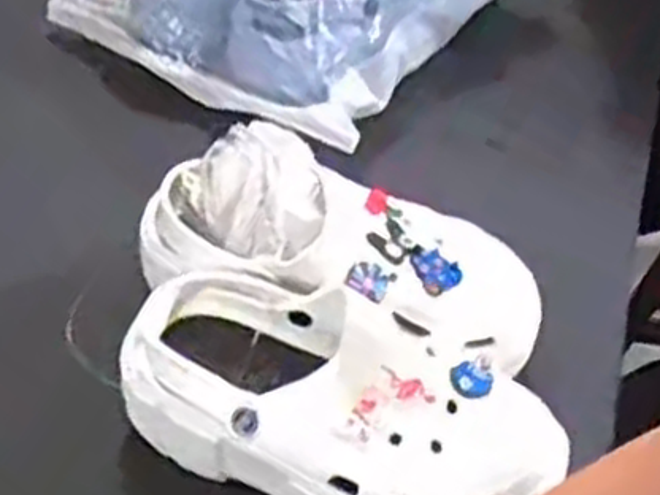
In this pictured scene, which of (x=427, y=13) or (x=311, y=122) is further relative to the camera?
(x=427, y=13)

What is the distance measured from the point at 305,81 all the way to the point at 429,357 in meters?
0.25

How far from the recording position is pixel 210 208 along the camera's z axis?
2.199 ft

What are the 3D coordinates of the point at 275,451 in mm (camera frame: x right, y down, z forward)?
(-30, 112, 604)

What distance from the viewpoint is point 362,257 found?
0.65 meters

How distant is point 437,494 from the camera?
593 millimetres

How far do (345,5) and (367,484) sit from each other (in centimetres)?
37.8

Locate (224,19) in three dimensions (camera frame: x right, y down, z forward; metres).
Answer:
(-0.080, -0.172, 0.817)

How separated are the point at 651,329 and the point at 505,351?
950mm

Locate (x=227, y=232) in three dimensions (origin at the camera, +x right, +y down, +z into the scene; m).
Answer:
(-0.062, -0.009, 0.664)

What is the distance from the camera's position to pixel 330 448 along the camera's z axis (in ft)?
1.97

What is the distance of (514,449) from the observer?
60.3 centimetres

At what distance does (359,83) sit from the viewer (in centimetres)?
83.0

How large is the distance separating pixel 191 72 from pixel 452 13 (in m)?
0.22

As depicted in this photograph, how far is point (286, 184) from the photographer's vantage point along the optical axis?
2.180ft

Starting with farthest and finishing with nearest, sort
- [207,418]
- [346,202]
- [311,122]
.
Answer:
[311,122]
[346,202]
[207,418]

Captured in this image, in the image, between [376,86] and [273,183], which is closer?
[273,183]

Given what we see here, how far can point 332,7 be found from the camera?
0.81 metres

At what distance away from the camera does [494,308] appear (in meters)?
0.66

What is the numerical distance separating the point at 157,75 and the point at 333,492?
1.290 ft

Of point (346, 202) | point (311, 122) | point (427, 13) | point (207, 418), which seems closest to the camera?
point (207, 418)

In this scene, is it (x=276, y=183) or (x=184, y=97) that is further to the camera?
(x=184, y=97)

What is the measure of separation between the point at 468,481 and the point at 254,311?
15.9cm
